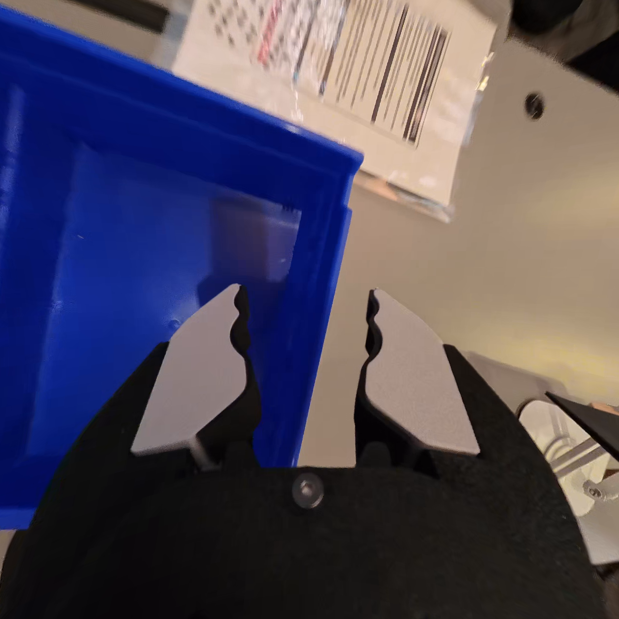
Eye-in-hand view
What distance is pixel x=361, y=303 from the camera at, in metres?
0.282 m

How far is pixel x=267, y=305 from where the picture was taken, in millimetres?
254 mm

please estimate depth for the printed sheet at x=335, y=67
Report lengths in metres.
0.248 m

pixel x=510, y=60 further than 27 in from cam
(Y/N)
N

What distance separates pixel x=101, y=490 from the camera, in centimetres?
5.1 cm

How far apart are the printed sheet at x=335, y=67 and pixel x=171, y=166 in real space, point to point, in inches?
7.1 in

